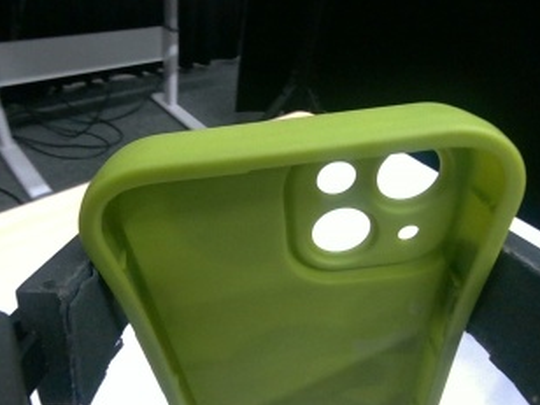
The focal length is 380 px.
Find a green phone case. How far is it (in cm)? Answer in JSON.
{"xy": [298, 288], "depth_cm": 8.1}
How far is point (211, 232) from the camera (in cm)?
7.3
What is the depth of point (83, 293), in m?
0.068
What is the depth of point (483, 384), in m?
0.308
